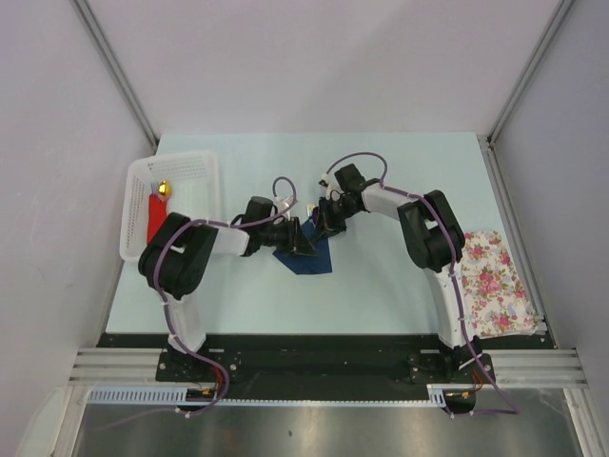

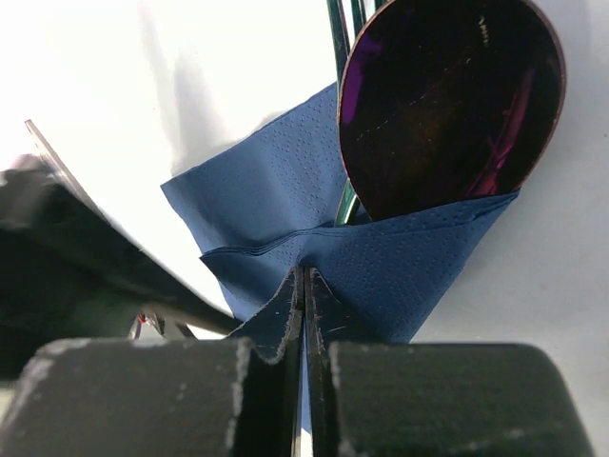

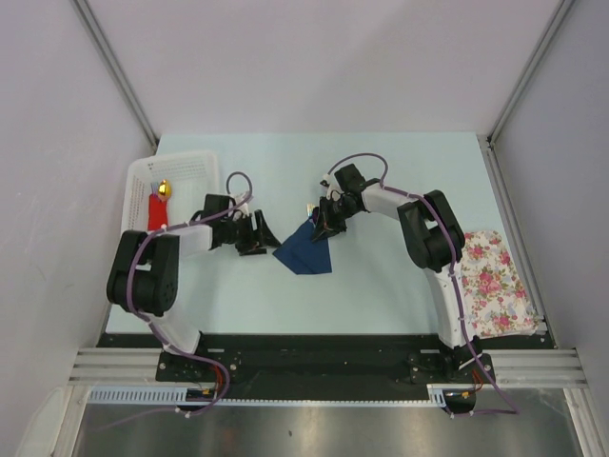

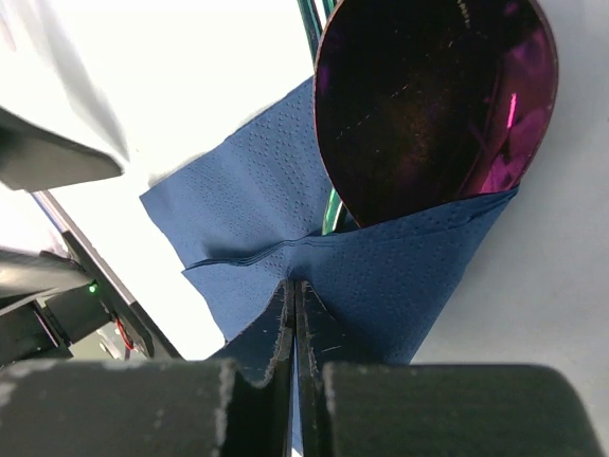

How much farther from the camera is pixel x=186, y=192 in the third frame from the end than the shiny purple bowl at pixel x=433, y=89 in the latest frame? 13.2cm
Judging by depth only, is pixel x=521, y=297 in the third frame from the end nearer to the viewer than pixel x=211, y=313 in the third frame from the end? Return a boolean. true
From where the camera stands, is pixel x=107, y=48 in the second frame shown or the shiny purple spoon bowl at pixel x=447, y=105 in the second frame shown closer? the shiny purple spoon bowl at pixel x=447, y=105 in the second frame shown
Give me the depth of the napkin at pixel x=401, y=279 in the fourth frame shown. 10.7cm
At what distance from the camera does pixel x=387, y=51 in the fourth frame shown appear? 7.8cm
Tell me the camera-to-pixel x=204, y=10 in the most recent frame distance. 12.5cm
